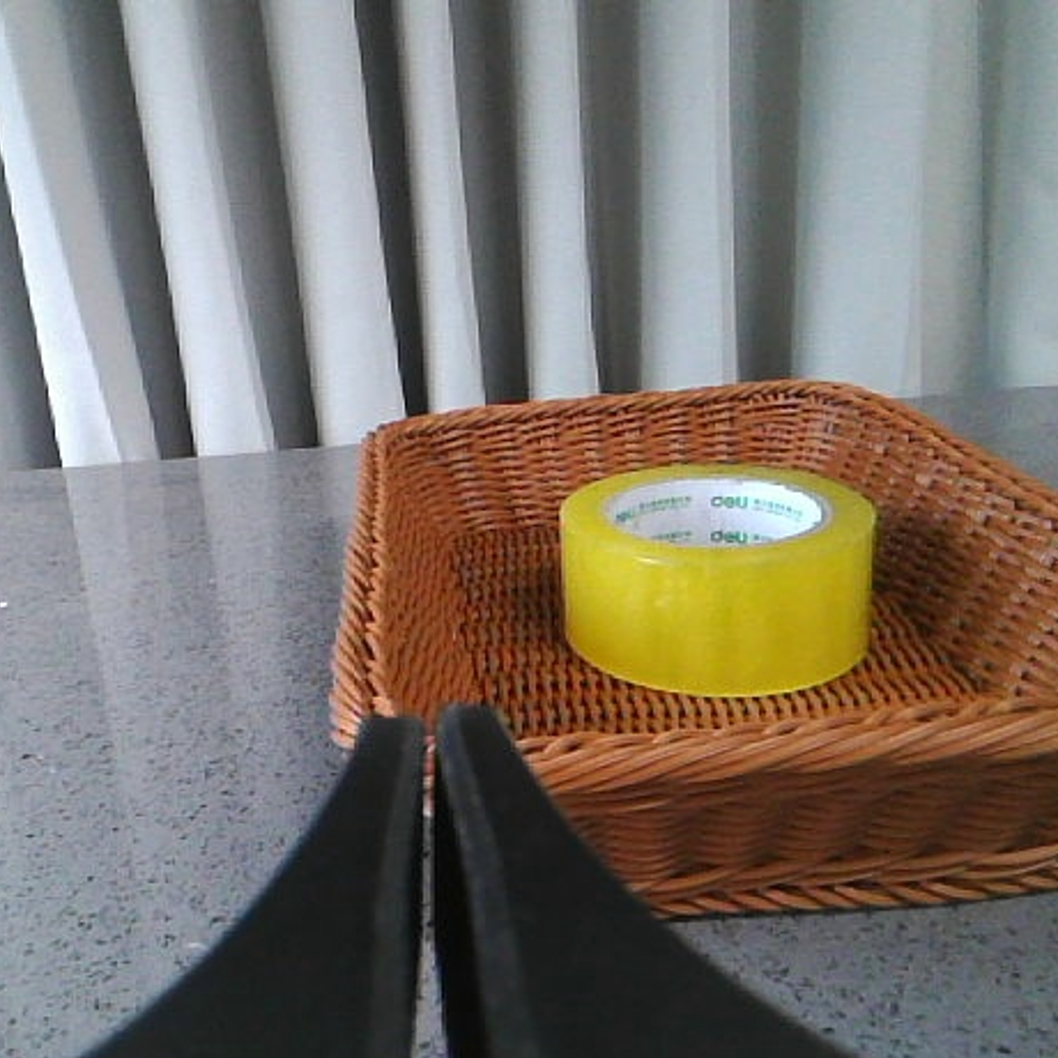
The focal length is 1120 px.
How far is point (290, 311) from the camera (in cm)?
79.6
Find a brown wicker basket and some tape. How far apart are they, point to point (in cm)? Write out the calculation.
Brown wicker basket: pixel (997, 753), depth ≈ 25.4 cm
Tape: pixel (716, 580), depth ≈ 37.0 cm
Offset in the image plane ≈ 4.6 cm
Depth offset = 37.0 − 25.4 = 11.6 cm
Straight-line distance = √(offset in the image plane² + depth offset²) = √(4.6² + 11.6²) = 12.5 cm
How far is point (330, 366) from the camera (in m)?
0.784
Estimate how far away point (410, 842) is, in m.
0.088
